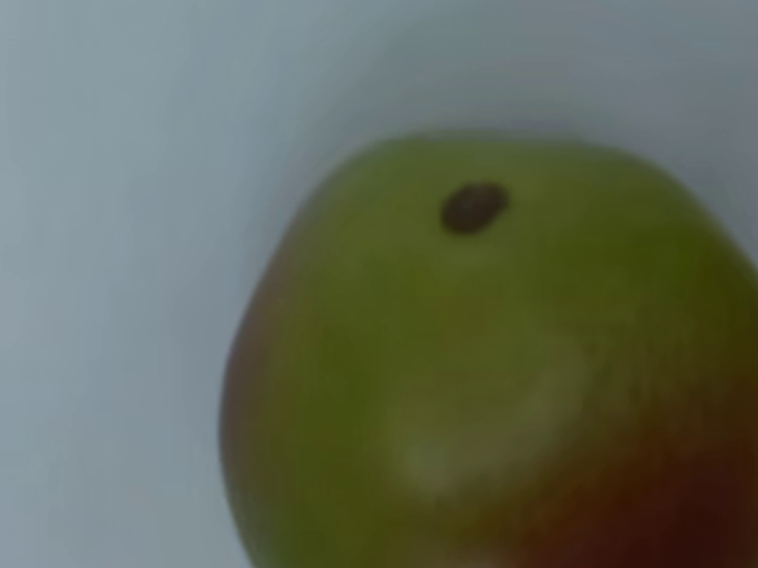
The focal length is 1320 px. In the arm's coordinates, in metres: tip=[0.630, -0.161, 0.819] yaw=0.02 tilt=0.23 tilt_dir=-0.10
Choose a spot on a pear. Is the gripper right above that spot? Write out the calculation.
Pear: at (513, 382)
Going straight down, the gripper lands at: (408, 288)
Error right in the picture ≈ 0.009 m
Error up in the picture ≈ -0.006 m
Picture right, in the arm's axes = (cos(yaw), sin(yaw)) = (cos(0.02), sin(0.02)) = (1.000, 0.020)
Picture up, in the arm's axes = (-sin(yaw), cos(yaw)) = (-0.020, 1.000)
Move = error right · picture right + error up · picture up = 0.009 · (1.000, 0.020) + (-0.006) · (-0.020, 1.000) = (0.009, -0.006) m
Goal = tip + move = (0.630, -0.161) + (0.009, -0.006) = (0.639, -0.167) m
Length of the move = √(0.009² + (-0.006)²) = 0.011 m
Lined up (within 0.02 m)? 0.011 < 0.02, so yes
